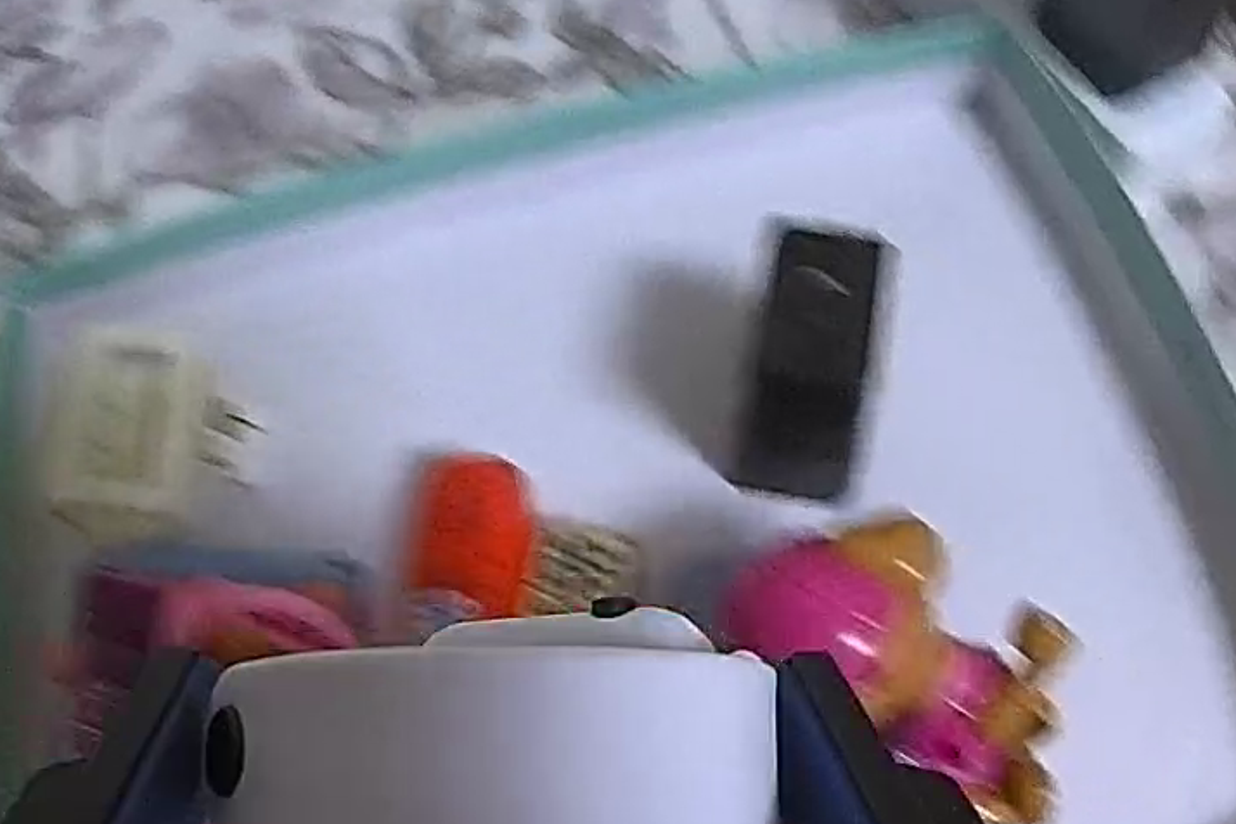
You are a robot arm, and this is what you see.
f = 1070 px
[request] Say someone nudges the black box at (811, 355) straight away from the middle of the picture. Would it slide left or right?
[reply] right
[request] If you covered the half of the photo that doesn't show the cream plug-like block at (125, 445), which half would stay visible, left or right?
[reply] left
